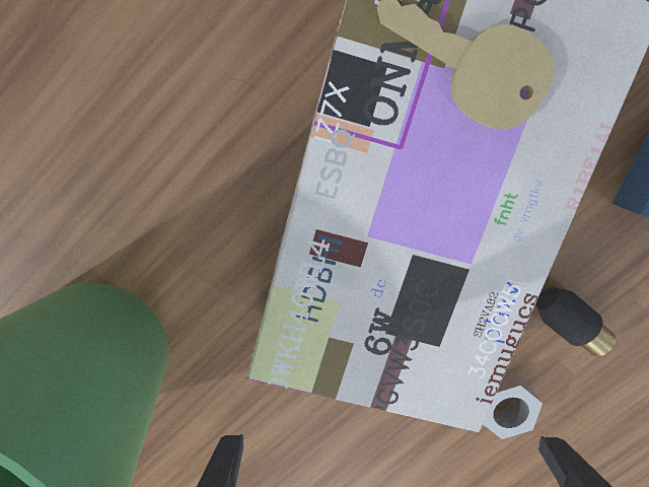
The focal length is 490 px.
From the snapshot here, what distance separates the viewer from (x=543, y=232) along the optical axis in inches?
6.22

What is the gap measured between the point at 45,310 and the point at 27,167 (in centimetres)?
6.4

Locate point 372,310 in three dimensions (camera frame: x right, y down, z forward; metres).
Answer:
(0.016, 0.023, 0.165)

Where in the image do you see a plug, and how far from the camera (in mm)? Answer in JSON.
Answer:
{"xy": [575, 321], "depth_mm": 208}

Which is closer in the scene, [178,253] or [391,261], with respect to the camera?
[391,261]

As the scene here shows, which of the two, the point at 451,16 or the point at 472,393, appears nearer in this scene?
the point at 451,16

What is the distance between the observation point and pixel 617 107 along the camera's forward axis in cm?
14.7

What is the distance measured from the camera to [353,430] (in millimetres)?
244

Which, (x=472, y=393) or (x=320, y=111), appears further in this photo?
(x=472, y=393)

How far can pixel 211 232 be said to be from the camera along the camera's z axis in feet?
0.698

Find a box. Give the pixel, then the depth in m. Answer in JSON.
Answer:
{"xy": [435, 208], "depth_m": 0.155}

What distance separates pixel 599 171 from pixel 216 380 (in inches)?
7.70

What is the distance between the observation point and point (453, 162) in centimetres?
15.1

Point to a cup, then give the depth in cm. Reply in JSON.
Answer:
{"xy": [78, 387], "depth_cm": 14.7}

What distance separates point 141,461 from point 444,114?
221 mm

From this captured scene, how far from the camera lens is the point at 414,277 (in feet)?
0.531

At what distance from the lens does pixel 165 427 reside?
0.242 m

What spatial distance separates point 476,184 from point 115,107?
5.63 inches

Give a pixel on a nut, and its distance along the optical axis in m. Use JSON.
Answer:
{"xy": [515, 413], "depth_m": 0.236}

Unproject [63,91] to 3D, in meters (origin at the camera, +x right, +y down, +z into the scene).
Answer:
(-0.104, -0.060, 0.194)

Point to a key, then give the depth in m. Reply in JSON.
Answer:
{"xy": [481, 65], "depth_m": 0.139}

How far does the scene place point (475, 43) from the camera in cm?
13.8
